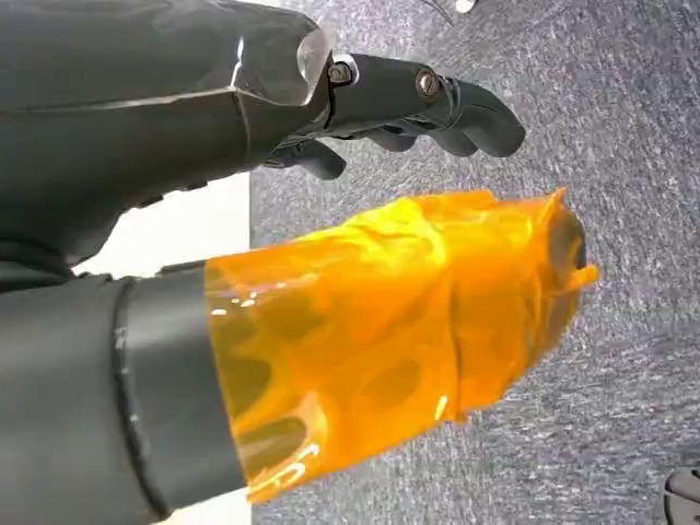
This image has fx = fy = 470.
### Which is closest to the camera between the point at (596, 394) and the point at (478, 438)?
point at (596, 394)

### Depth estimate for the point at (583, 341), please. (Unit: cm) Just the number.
56.1

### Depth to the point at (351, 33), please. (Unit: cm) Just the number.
108.7

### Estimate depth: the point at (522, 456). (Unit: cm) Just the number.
61.5

